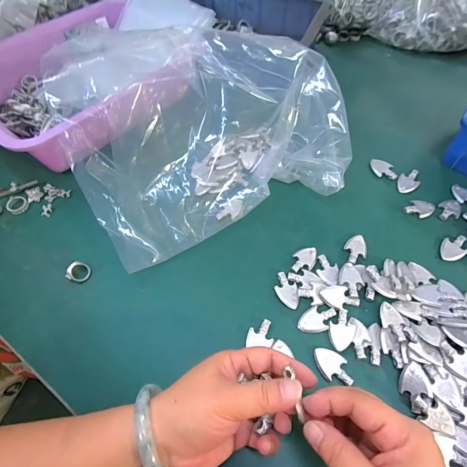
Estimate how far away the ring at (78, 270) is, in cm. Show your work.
Edge pixels: (65, 272), (91, 272)
Real span ≈ 2.9 cm
Span in pixels = 91 - 65 = 26 px
Focal length ≈ 320 px
Depth = focal length · real span / span in pixels = 320 · 2.9 / 26 = 35.7 cm
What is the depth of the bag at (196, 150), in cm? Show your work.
Edge pixels: (65, 148), (350, 148)
Real span ≈ 34.1 cm
Span in pixels = 350 - 65 = 285 px
Depth = focal length · real span / span in pixels = 320 · 34.1 / 285 = 38.3 cm
